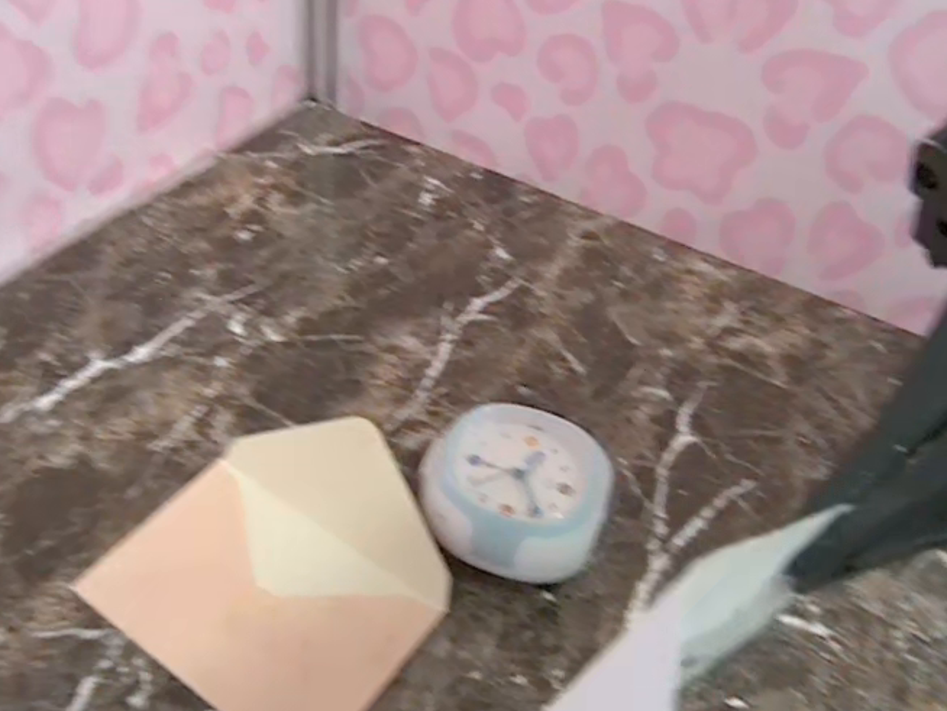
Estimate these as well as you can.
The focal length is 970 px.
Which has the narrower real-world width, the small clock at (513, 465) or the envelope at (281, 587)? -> The small clock.
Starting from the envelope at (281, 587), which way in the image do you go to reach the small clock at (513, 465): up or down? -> Up.
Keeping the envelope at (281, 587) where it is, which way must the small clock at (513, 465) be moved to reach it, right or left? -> Left.
